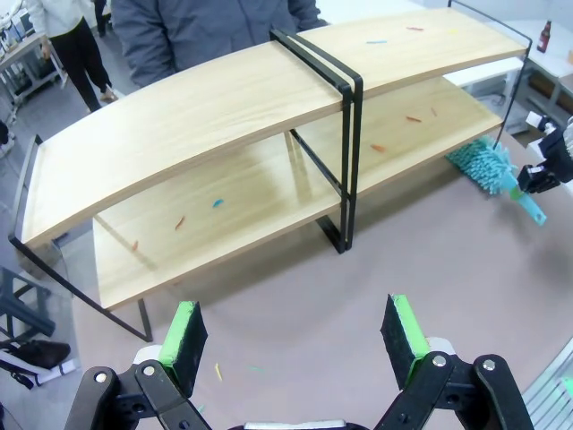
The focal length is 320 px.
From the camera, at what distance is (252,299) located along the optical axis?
0.574 meters

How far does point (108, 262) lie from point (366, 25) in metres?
0.563

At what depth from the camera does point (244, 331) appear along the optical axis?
542 millimetres

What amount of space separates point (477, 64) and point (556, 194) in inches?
19.42

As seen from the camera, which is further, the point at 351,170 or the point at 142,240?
the point at 142,240

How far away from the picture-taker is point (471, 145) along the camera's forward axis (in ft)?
2.110

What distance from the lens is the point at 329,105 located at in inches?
13.05

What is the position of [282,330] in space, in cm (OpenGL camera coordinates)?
(-0.7, -18.9, -53.7)

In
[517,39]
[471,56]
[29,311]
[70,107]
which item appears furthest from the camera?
[70,107]

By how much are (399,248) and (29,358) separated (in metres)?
1.586

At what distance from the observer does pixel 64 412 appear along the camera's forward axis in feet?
3.290

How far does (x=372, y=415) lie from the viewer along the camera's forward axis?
0.437 meters

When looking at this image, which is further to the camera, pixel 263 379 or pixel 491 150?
pixel 491 150

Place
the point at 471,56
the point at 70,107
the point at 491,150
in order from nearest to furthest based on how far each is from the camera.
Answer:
the point at 471,56 → the point at 491,150 → the point at 70,107

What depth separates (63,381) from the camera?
1137 millimetres

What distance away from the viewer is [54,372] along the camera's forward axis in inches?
44.53

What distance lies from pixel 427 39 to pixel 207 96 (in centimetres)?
33.7

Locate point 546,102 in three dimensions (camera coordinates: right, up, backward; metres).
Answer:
(1.939, 0.873, -1.746)

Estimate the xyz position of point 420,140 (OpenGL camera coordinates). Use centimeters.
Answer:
(23.9, 14.2, -53.4)

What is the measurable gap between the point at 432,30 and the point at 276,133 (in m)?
0.352

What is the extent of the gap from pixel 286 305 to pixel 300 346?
7.8 cm

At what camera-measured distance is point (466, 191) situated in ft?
2.143
